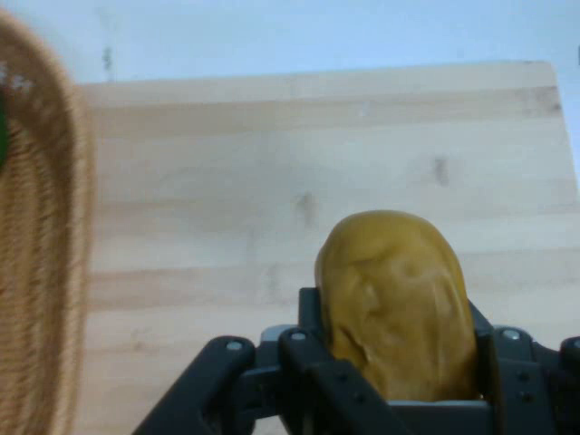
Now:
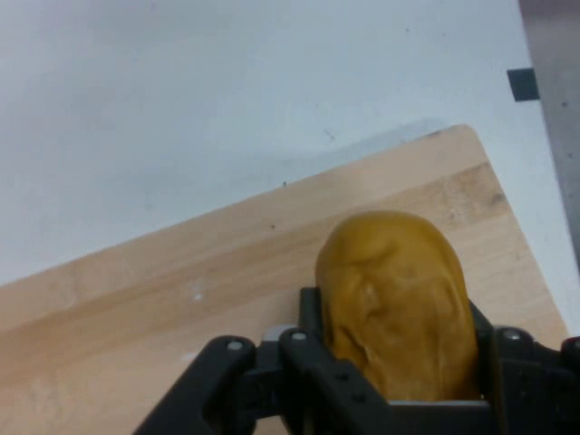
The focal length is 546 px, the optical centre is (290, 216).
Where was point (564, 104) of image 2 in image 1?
out of view
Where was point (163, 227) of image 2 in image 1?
[342, 70]
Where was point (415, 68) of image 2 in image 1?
[522, 22]
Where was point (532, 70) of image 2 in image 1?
out of view
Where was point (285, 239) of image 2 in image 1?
[416, 96]
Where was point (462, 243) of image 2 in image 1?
[527, 127]
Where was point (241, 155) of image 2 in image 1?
[399, 43]
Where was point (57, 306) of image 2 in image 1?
[270, 95]
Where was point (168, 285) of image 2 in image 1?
[338, 102]
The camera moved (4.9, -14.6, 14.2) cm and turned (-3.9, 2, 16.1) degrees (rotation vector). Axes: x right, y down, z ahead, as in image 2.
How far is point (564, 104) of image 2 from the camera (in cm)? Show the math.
Match in image 1: out of view, so can't triangulate
Depth ≈ 27.6 cm
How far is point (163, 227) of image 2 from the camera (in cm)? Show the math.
Match in image 1: (342, 70)
Lens distortion: small
Without the rotation = (342, 70) rotated by (3.9, -2, -16.1) degrees = (275, 24)
Shift in y = 24 − 227 = -203 px
Pixels from centre = 24 − 216 = -192 px
Depth = (focal length × move down − pixels from centre × move ahead) ÷ shift = (546 × (-14.6) − (-192) × 14.2) ÷ (-203) = (-7971.6 − (-2726.4)) ÷ (-203) = -5245.2 ÷ (-203) = 25.8 cm
